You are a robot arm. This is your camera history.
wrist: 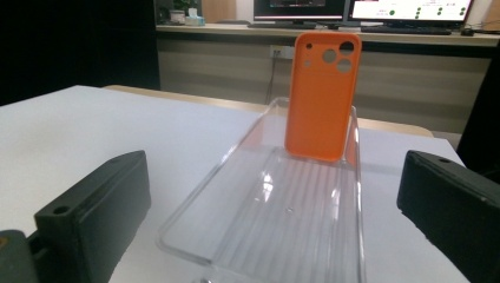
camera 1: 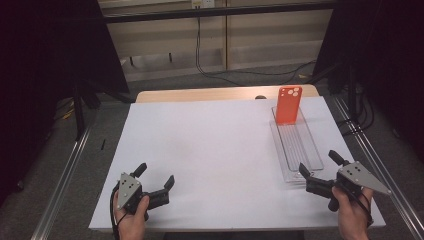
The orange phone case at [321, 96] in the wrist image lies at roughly 0.314 meters from the camera.
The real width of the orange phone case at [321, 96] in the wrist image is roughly 0.074 meters.
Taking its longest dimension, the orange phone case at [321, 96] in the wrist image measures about 0.154 meters.
